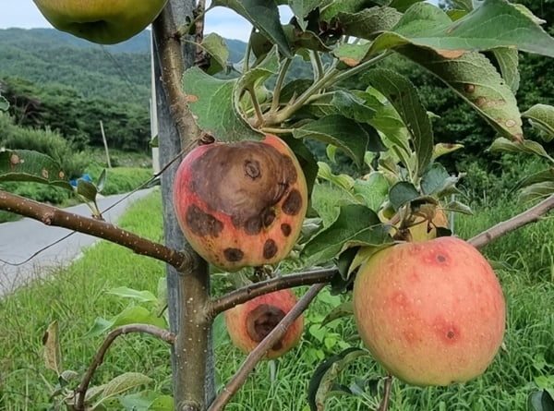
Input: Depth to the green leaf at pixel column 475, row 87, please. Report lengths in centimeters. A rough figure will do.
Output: 46 cm.
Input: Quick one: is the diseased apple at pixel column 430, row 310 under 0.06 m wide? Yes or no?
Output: No.
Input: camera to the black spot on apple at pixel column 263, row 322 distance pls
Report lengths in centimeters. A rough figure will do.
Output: 77 cm.
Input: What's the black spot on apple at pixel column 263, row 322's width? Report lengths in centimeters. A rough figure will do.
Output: 3 cm.
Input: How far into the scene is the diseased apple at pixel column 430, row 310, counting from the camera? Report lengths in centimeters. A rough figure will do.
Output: 52 cm.
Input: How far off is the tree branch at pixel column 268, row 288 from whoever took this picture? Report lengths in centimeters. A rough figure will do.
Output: 55 cm.
